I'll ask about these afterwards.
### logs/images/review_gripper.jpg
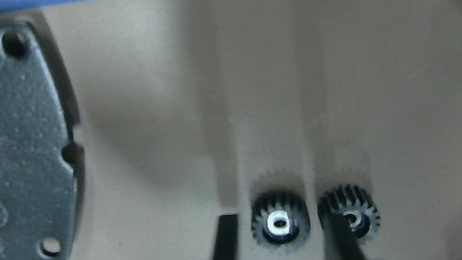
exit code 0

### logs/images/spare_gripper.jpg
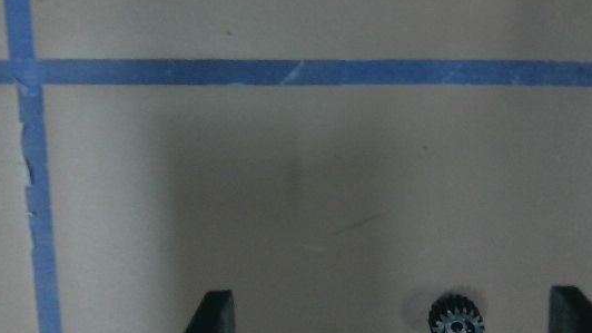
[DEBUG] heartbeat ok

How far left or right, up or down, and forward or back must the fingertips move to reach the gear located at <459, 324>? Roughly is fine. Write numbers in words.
Three centimetres right; four centimetres down; five centimetres forward
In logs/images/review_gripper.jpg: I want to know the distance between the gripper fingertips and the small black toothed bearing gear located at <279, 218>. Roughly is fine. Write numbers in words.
One centimetre
